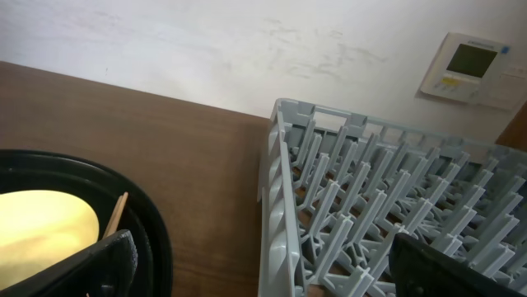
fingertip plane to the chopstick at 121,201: 17 cm.
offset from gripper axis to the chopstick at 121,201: Left by 16 cm and down by 11 cm.
